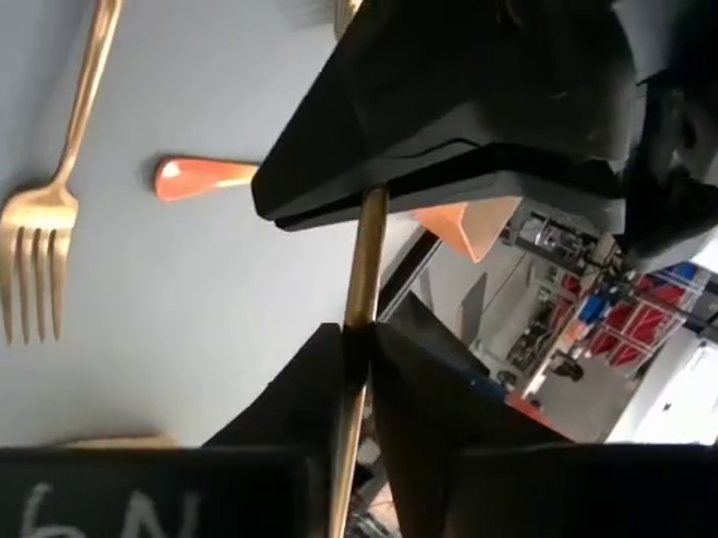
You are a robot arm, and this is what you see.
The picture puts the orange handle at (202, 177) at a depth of 23 centimetres.
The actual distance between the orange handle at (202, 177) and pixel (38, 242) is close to 8 centimetres.
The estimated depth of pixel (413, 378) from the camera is 8 centimetres.
